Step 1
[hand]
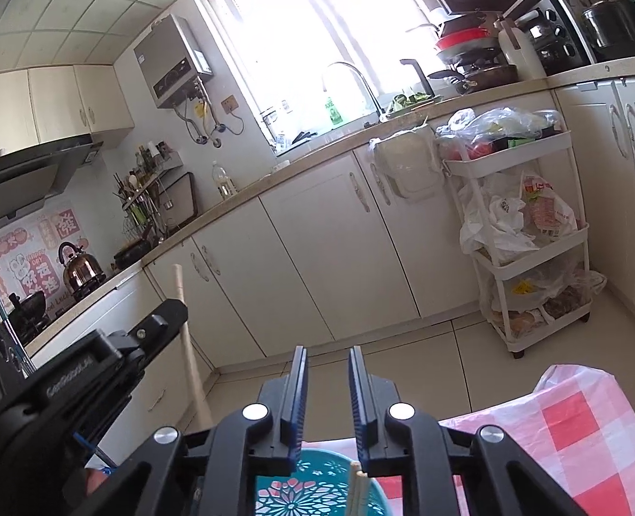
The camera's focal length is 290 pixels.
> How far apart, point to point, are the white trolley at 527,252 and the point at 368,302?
634 millimetres.
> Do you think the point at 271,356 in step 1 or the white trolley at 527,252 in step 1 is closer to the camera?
The white trolley at 527,252 in step 1.
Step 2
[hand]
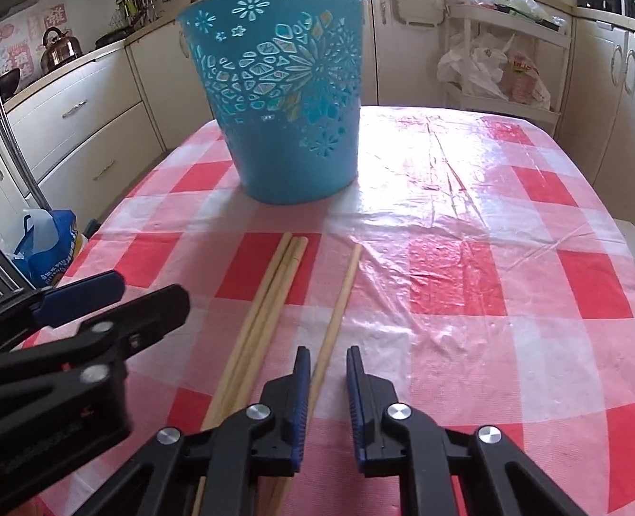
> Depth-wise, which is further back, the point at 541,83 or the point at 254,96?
The point at 541,83.
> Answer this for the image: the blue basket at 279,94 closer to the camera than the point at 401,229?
Yes.
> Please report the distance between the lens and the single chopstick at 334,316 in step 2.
145 millimetres.
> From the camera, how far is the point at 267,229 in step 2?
197 millimetres.
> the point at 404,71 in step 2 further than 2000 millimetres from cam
No.
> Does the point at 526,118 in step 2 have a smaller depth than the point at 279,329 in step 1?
Yes.
